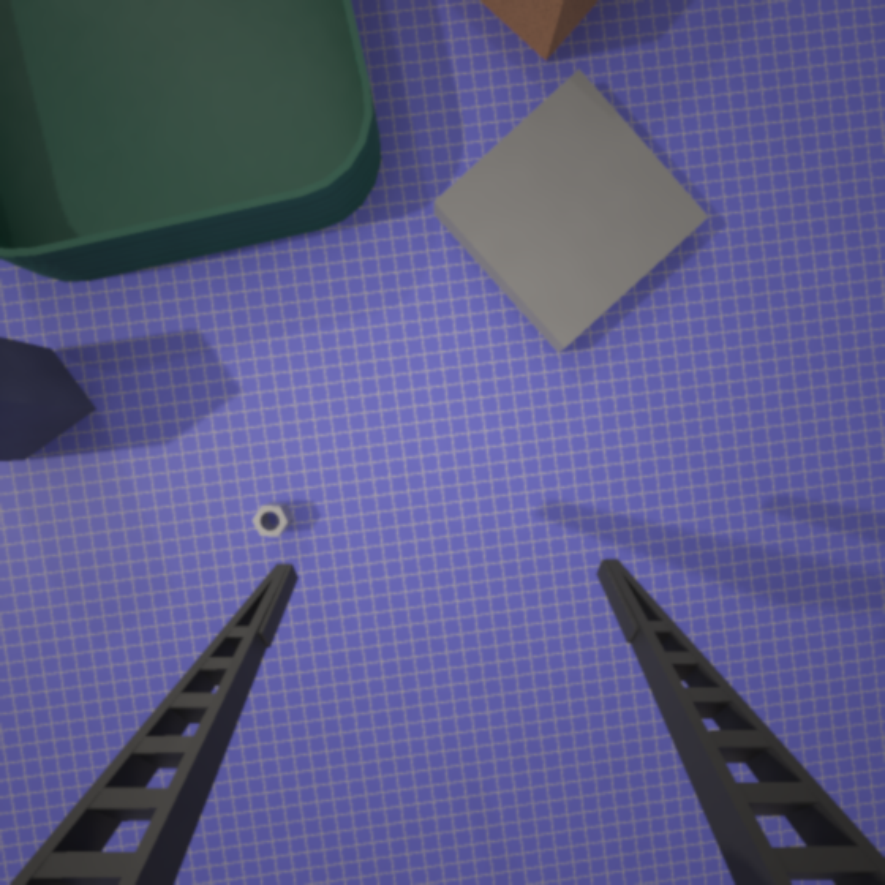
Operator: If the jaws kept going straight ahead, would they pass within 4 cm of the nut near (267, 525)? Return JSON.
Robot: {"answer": false}
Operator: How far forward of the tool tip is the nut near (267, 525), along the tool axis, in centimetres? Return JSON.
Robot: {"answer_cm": 5.0}
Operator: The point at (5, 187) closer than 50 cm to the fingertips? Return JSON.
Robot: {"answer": true}
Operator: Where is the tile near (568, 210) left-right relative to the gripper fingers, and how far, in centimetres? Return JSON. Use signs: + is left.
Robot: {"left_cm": -6.4}
